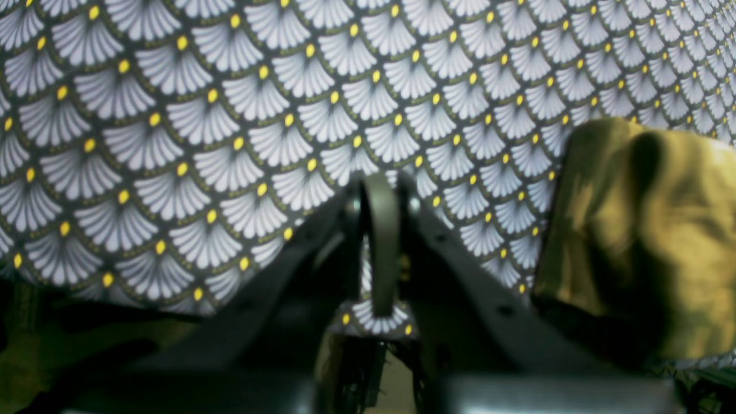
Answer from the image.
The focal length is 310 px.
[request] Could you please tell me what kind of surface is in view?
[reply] A surface covered in patterned fabric
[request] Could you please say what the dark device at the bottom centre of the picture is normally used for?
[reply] Gripping and picking up objects
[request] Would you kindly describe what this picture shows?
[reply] A dark, blurry gripper reaches over a surface with a white, black and yellow fan-shaped pattern, with a crumpled mustard-brown cloth-like item on the right.
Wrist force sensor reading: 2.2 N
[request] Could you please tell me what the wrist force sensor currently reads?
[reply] 2.2 N
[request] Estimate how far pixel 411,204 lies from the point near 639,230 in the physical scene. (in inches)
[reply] 6.2 inches
